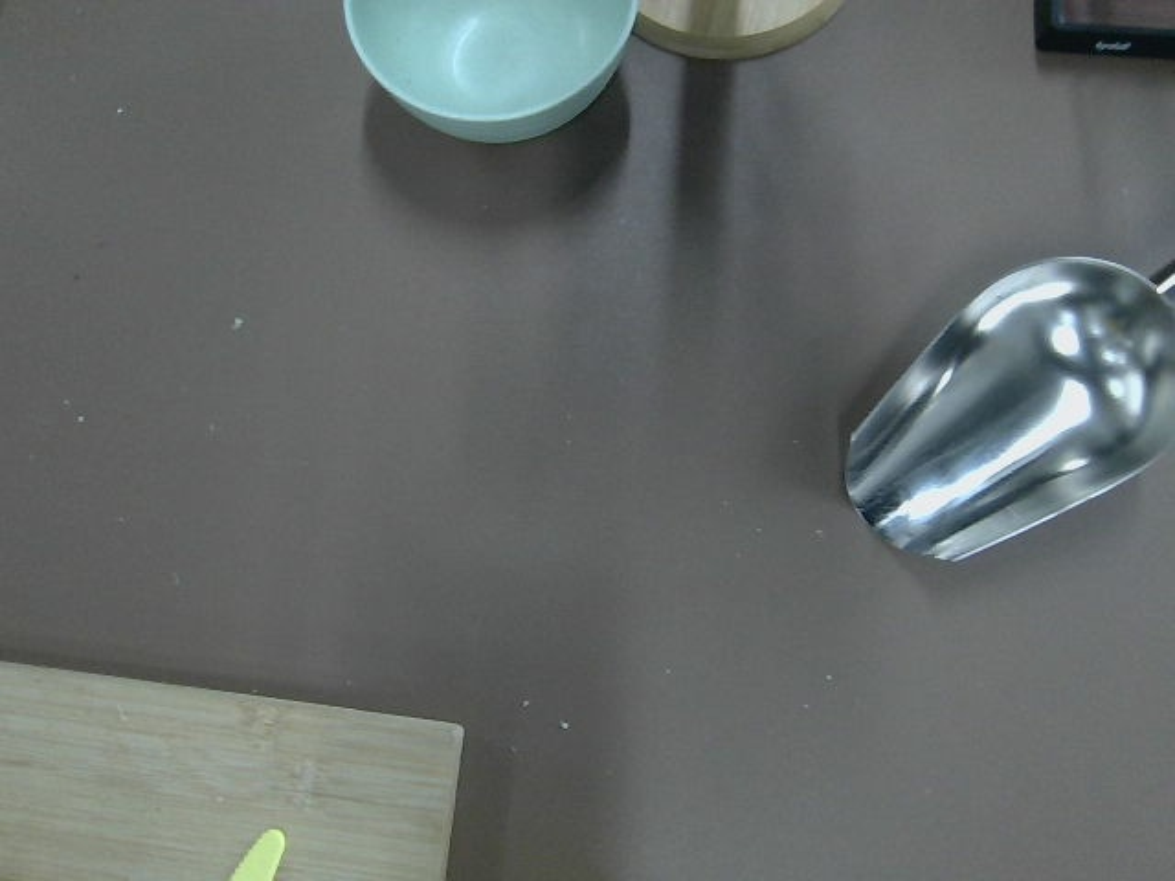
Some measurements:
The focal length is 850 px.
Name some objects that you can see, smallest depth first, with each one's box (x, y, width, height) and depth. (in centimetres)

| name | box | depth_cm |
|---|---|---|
| metal scoop | [845, 257, 330, 303] | 36.2 |
| wooden cutting board | [0, 663, 463, 218] | 37.0 |
| light green bowl | [343, 0, 296, 143] | 43.2 |

